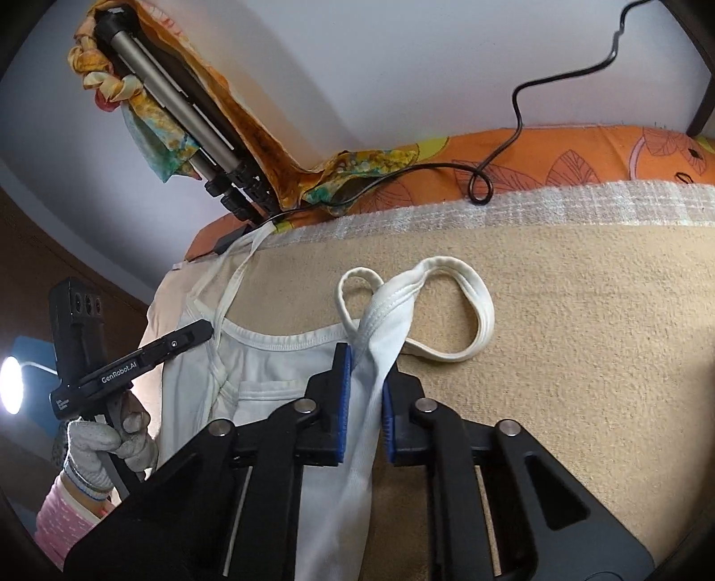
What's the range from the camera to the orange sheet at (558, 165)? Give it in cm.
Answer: That's 12.4 cm.
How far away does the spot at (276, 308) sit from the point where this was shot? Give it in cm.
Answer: The spot at (276, 308) sits about 18.4 cm away.
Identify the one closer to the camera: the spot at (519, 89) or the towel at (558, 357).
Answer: Going with the towel at (558, 357).
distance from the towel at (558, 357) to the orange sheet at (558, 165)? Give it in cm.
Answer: Roughly 11.6 cm.
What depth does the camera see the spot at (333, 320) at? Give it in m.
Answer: The depth is 0.152 m.
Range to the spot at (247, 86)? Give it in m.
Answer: Its depth is about 0.175 m.
